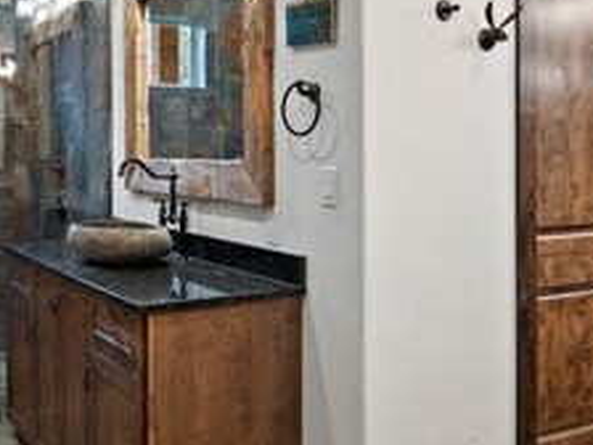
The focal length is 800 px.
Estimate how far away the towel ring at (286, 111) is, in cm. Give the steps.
Edge pixels: (301, 78), (300, 139)
Actual span ~ 19.2 cm
Span in pixels = sqrt((301 - 300)**2 + (139 - 78)**2) = 61 px
Depth = focal length * actual span / span in pixels = 800 * 19.2 / 61 = 251.8 cm
